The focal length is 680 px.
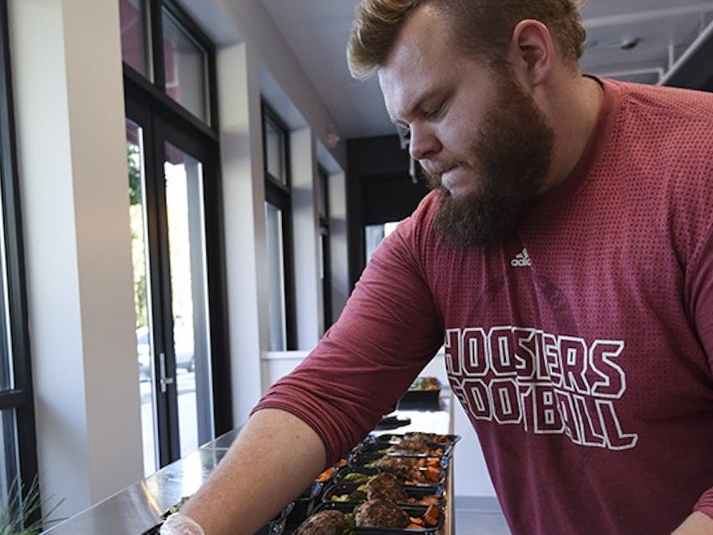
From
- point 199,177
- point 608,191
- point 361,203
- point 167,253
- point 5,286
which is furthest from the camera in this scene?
point 361,203

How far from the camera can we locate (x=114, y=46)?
7.22ft

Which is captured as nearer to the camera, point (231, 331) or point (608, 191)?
point (608, 191)

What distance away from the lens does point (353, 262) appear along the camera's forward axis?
7.90 meters

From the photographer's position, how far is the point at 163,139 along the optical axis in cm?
313

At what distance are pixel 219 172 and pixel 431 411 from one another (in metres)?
1.94

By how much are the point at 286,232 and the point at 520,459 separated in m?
5.10

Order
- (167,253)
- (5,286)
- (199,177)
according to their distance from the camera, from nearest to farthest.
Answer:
(5,286) → (167,253) → (199,177)

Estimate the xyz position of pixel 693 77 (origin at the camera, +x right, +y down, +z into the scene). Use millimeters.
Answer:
(2458, -1389, 5275)

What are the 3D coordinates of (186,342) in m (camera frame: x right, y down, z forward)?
(-0.88, 0.38, 3.43)

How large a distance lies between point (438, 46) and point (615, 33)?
4.50m

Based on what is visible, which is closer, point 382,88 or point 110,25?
point 382,88

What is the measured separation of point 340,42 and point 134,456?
349cm

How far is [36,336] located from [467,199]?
1.59 m

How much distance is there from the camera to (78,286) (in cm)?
196

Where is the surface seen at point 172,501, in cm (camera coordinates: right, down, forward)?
(-39, 49, 138)

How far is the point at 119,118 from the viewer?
2.21 metres

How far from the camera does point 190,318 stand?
3.53 meters

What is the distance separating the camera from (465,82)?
0.83 meters

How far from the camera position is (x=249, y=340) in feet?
12.8

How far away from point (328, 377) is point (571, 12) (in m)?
0.58

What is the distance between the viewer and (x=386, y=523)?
108 centimetres

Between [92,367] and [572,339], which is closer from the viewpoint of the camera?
[572,339]
